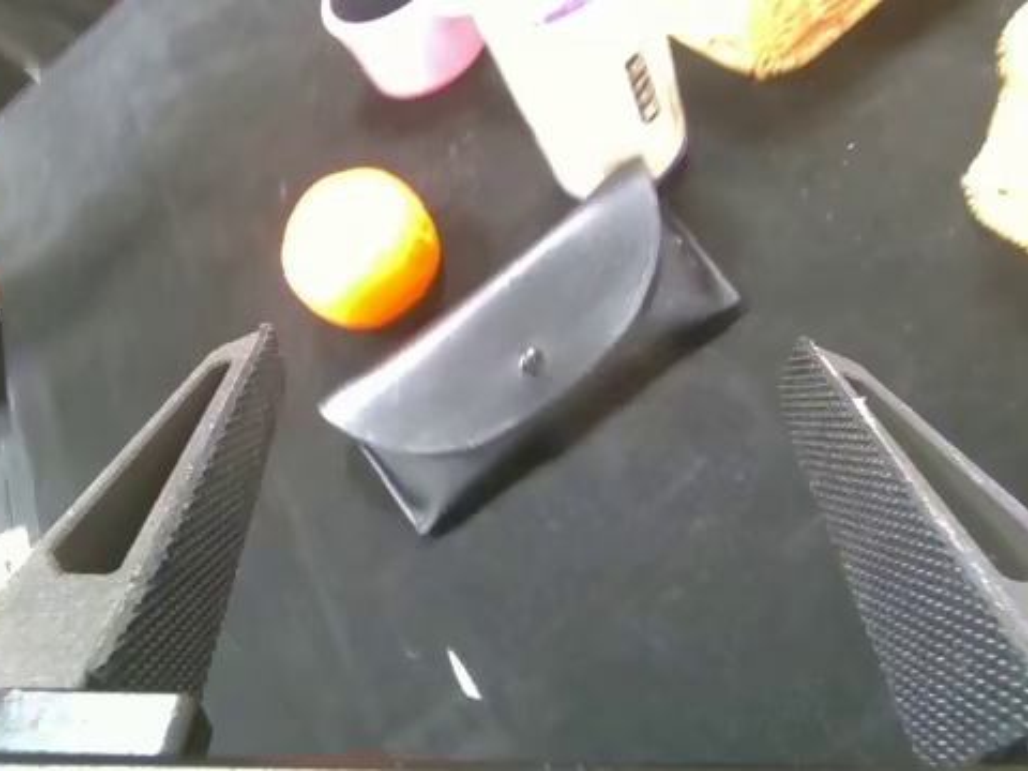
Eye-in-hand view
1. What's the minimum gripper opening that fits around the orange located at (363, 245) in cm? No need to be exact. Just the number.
7
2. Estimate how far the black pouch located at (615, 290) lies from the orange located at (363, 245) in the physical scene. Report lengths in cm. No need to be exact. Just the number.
12
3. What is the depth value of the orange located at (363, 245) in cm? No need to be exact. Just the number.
32
